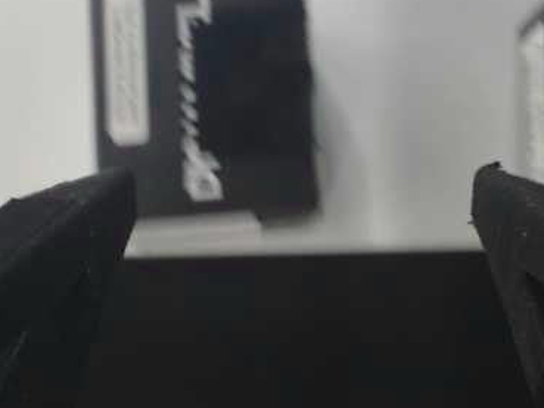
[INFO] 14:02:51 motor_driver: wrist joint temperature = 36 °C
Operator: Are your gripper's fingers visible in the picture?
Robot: Yes, both of your gripper's fingers are visible.
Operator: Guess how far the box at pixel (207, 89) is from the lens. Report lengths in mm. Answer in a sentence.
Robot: The depth is 208 mm.
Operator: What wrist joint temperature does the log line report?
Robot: The log line reports a wrist joint temperature of 36 °C.
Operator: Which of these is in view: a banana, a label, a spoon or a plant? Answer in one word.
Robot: Label
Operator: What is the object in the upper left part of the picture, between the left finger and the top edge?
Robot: It is a blurry black box-like object with white handwriting-style lettering and a pale label.
